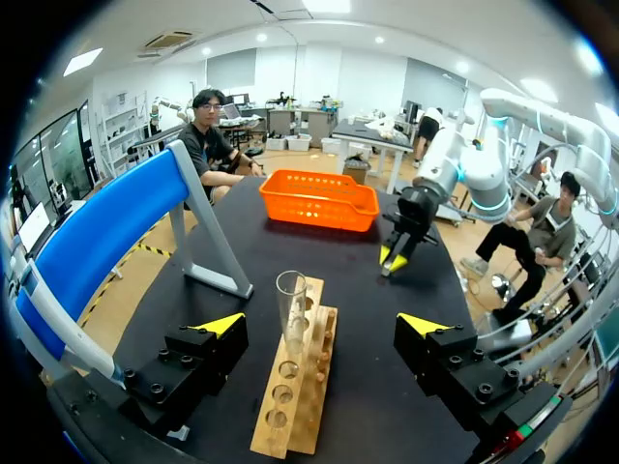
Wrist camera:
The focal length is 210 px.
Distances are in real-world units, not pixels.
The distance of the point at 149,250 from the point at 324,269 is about 72.0 in.
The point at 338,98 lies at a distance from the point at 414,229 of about 195.6 in.
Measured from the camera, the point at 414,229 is 15.3 in away.
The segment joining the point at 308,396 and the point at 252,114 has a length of 221.6 in.
